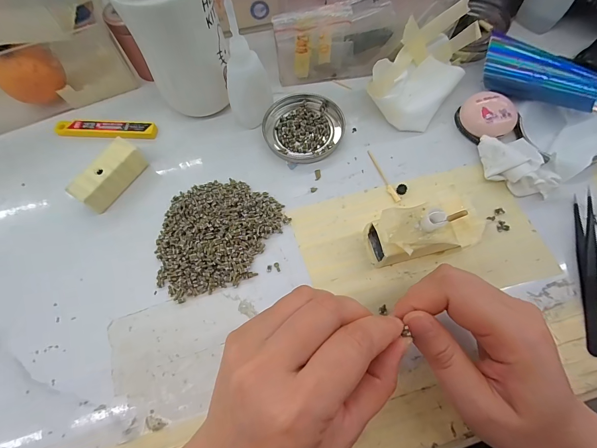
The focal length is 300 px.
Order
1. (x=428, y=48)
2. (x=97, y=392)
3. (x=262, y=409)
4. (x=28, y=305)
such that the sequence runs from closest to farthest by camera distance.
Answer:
(x=262, y=409) → (x=97, y=392) → (x=28, y=305) → (x=428, y=48)

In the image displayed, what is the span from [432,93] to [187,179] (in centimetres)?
25.5

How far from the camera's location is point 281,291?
0.795 feet

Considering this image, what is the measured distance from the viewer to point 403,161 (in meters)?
0.28

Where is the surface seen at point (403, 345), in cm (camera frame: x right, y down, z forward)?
(5.5, 6.4, 15.7)

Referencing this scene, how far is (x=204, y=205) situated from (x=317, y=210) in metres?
0.10

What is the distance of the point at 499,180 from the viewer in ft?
0.88

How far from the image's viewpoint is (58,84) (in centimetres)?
30.0

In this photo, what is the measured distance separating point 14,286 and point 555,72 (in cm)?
49.5

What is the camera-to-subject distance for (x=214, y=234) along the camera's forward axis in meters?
0.26

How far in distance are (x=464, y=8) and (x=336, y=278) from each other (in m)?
0.26

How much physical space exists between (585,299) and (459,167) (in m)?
0.14

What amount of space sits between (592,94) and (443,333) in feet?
0.83

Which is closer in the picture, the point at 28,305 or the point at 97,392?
the point at 97,392

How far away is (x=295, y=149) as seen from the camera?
292mm

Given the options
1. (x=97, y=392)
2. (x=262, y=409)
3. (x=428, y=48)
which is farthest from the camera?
(x=428, y=48)

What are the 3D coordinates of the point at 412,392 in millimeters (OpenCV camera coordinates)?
(81, 119, 211)

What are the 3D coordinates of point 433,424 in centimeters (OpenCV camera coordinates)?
(9.1, 13.6, 20.3)

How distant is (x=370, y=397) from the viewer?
0.483 feet

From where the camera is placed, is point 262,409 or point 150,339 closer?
point 262,409

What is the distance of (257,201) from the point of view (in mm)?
269

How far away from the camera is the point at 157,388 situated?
0.716 ft

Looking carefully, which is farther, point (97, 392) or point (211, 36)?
point (211, 36)
